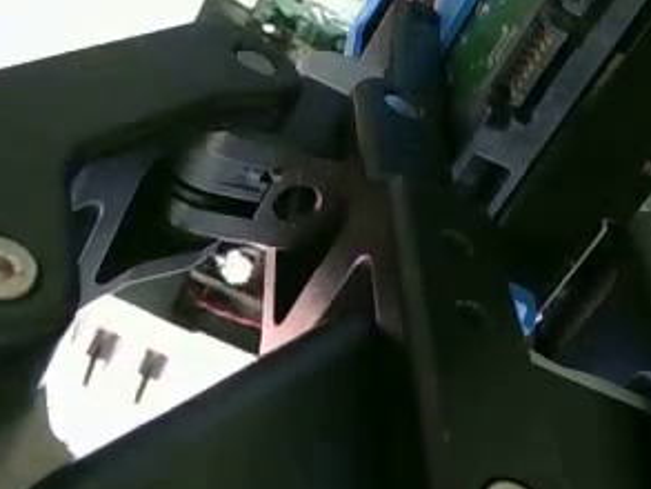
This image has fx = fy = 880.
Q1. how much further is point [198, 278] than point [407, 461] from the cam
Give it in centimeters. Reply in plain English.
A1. 30.7 cm farther.

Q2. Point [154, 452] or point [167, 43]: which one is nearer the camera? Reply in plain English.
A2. Point [154, 452] is closer to the camera.

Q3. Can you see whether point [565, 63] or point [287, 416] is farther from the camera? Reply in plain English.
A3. Point [565, 63] is further.

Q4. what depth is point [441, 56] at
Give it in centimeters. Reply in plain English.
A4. 14.0 cm, roughly.

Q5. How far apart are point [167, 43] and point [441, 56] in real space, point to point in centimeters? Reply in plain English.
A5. My estimate is 5.1 cm.

